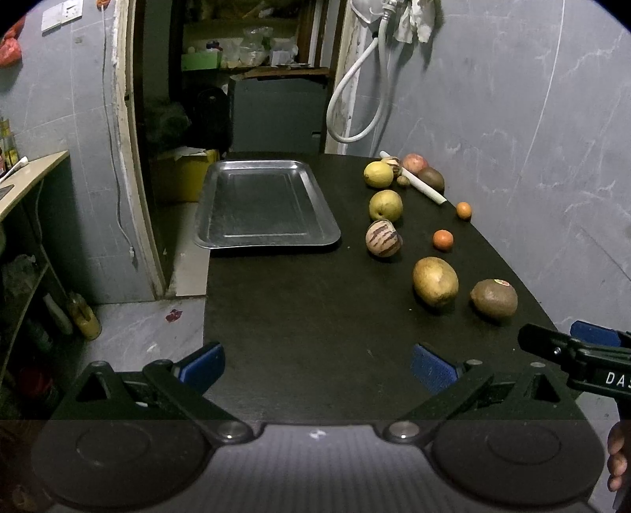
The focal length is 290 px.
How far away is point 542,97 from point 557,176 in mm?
137

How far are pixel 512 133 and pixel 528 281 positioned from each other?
26.0cm

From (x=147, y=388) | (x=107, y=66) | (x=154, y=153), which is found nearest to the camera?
(x=147, y=388)

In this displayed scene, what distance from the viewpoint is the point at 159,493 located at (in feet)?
0.11

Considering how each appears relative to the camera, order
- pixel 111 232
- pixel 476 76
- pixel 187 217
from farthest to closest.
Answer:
pixel 187 217, pixel 111 232, pixel 476 76

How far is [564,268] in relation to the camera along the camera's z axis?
0.33 m

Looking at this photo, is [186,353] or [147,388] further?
[186,353]

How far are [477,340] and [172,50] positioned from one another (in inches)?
85.24

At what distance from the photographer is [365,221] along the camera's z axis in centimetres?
47.0

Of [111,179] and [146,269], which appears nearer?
[111,179]

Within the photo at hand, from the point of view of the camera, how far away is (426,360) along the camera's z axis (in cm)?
12.8

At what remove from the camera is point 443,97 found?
0.55 meters

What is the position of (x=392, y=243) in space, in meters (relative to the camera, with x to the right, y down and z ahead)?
(0.094, -0.037, 0.372)

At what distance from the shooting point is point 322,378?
0.845 feet

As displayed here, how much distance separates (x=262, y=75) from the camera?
1.03 metres

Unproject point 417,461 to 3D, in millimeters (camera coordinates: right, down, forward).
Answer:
(19, 37, 46)

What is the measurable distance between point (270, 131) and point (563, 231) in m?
1.19

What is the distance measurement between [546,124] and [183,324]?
4.313ft

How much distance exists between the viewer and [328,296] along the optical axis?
33.5 cm

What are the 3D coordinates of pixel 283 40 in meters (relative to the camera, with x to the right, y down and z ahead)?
(-0.247, -1.581, 1.534)

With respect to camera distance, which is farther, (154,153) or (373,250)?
(154,153)

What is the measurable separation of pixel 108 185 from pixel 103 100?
307 mm

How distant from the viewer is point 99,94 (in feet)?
1.93
